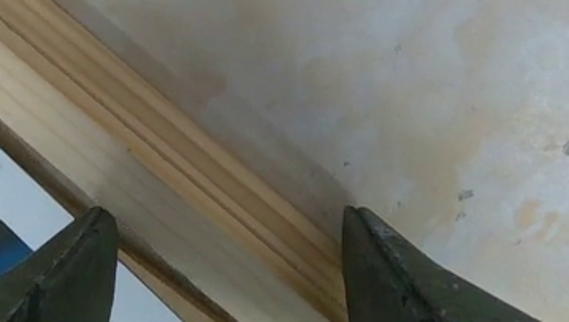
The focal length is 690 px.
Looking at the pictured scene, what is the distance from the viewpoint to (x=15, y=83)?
152 mm

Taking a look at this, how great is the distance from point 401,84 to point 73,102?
72 mm

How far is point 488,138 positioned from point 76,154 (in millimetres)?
90

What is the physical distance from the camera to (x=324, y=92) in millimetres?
145

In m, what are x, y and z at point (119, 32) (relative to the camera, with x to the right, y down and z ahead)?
(-0.037, -0.028, 0.148)

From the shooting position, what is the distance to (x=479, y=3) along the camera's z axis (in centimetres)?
13.4

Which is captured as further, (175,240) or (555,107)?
(175,240)

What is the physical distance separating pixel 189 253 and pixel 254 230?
17mm

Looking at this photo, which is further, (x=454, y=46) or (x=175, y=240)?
(x=175, y=240)

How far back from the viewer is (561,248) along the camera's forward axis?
0.147m

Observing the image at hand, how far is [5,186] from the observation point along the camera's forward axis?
0.162 meters

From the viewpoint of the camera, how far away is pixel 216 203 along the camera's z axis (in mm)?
154

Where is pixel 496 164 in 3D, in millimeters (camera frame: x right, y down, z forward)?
(43, 1, 143)

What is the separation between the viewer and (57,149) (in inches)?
6.16

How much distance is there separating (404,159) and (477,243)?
24 millimetres

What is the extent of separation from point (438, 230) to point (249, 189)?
42 mm

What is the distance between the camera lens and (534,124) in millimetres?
140

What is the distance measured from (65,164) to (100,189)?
0.010 m

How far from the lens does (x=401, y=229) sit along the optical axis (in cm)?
15.2

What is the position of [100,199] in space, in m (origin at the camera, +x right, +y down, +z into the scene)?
(-0.044, 0.009, 0.159)
